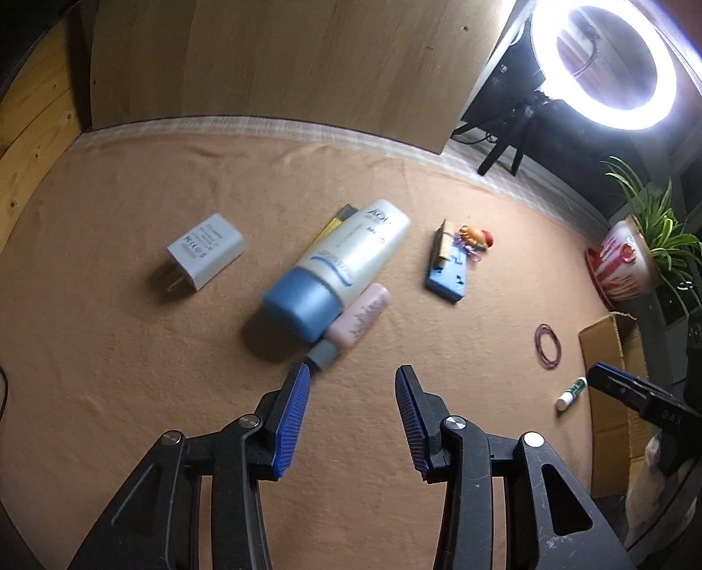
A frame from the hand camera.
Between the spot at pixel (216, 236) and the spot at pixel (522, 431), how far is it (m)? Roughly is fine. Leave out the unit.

0.30

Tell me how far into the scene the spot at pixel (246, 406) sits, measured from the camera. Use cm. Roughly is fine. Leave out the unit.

15

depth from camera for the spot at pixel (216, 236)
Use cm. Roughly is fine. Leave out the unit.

17

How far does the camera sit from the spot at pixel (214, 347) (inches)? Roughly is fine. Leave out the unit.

6

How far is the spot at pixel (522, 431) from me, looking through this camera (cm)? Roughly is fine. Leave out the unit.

19

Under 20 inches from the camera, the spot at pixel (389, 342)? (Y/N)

Y.

